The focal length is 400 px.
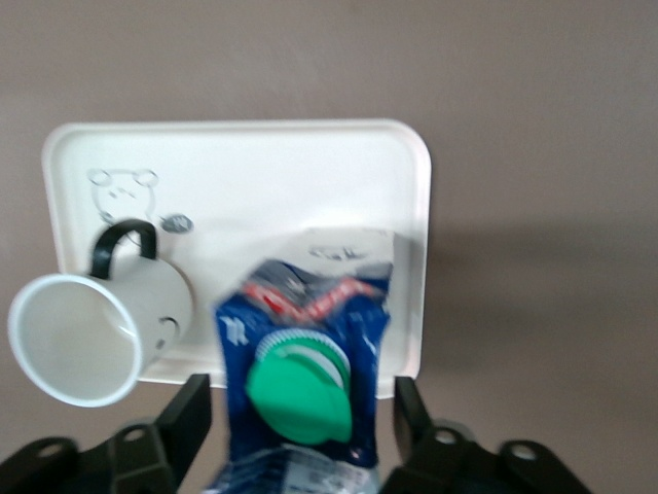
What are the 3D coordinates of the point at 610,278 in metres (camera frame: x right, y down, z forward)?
(0.210, 0.022, 0.297)

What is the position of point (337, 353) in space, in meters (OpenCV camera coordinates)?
(0.002, 0.035, 0.133)

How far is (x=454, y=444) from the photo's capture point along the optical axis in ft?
0.355

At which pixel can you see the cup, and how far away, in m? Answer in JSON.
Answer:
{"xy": [82, 340], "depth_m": 0.315}

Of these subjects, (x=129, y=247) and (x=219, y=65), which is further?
(x=129, y=247)

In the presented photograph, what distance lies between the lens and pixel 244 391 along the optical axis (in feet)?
0.449

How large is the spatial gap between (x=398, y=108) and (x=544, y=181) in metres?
0.119

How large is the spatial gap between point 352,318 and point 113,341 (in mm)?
280

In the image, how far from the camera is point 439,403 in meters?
0.337

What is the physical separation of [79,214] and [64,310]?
0.086 meters

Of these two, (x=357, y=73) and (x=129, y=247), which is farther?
(x=129, y=247)

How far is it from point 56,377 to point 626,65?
0.453 meters

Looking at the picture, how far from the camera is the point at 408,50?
0.918 ft

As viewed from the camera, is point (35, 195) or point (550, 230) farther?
point (35, 195)

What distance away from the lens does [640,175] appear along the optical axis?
27.9cm

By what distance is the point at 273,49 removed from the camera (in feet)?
0.954

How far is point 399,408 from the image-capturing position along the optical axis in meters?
0.136

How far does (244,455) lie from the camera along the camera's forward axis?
0.136m
